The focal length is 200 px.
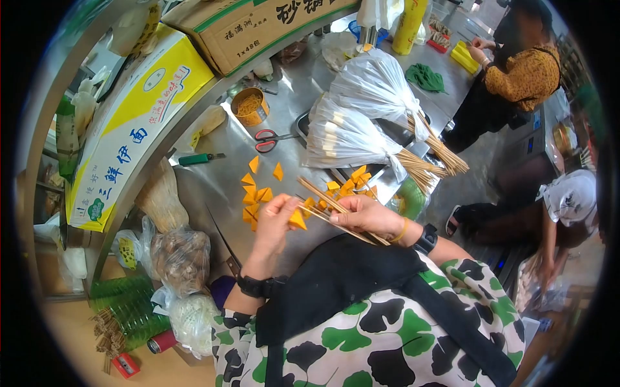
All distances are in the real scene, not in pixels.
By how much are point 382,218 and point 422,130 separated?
278mm

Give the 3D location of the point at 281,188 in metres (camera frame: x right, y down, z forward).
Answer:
(-0.085, -0.003, 0.594)

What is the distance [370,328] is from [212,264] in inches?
24.12

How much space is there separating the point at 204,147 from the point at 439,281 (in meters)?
0.783

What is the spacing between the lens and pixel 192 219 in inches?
23.84

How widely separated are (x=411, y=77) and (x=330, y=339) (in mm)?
868

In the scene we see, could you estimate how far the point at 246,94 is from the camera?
61.5 centimetres

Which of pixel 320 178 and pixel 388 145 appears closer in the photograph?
pixel 388 145

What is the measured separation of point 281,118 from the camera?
633 mm

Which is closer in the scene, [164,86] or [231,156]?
[164,86]

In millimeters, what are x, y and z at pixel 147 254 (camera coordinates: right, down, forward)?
(-559, 225, 481)

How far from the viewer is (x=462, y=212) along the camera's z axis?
1216 millimetres

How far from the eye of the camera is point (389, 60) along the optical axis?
380 mm

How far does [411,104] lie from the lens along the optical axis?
41.0cm

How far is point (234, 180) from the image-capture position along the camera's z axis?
609mm

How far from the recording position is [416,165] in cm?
47.7

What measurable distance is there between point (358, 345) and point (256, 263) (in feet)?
0.719

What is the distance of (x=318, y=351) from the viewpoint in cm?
15.6

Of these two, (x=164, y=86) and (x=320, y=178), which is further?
(x=320, y=178)

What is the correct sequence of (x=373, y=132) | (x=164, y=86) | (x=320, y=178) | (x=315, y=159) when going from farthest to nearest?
1. (x=320, y=178)
2. (x=315, y=159)
3. (x=373, y=132)
4. (x=164, y=86)

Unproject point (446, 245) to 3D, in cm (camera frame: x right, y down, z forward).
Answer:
(24.6, 10.2, 28.1)

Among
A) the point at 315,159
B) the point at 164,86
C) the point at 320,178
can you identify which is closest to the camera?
the point at 164,86

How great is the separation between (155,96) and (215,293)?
22.04 inches
